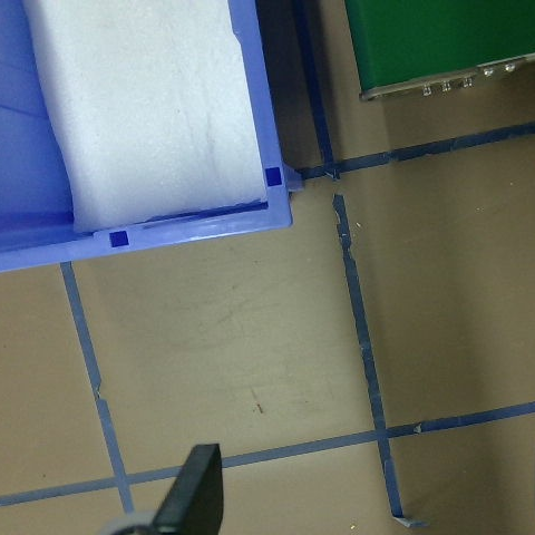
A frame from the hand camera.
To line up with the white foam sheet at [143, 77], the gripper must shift left.
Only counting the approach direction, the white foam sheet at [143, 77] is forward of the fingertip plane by 25cm.
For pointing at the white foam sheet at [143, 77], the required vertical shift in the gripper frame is up.
